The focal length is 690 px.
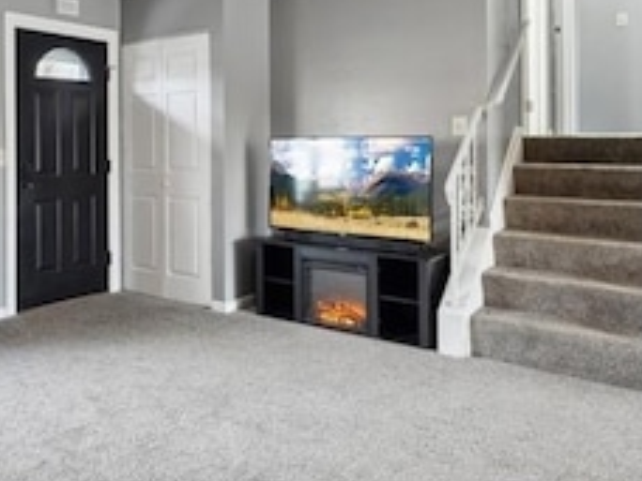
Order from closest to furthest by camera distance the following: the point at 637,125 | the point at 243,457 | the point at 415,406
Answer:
the point at 243,457 → the point at 415,406 → the point at 637,125

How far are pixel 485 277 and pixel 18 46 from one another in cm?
324

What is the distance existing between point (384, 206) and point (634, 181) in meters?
1.44

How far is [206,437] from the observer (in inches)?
112

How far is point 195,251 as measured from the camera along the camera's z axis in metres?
5.00

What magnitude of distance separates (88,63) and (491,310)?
314 cm

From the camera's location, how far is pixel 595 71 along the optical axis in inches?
240

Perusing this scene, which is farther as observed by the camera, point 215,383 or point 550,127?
point 550,127

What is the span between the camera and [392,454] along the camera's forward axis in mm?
2892

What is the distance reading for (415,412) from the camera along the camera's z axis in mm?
3325

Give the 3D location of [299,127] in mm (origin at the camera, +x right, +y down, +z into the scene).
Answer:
(-202, -869, 5281)

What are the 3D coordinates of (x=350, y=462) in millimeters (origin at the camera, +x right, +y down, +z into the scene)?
(53, 782, 2780)

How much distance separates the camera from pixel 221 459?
8.76ft

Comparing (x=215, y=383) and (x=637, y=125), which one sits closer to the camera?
(x=215, y=383)

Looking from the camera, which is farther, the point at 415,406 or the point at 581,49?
the point at 581,49

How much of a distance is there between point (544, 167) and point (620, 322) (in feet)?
4.08

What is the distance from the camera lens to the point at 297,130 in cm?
529

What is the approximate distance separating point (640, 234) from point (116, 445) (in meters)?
3.16

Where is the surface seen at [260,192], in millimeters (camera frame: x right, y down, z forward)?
(-499, -377, 5261)

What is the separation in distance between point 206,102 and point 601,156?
2.57m

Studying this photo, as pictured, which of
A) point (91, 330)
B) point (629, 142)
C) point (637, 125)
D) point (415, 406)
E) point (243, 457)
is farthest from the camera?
point (637, 125)

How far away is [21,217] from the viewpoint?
4370 millimetres

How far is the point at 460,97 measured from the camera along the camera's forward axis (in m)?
4.78
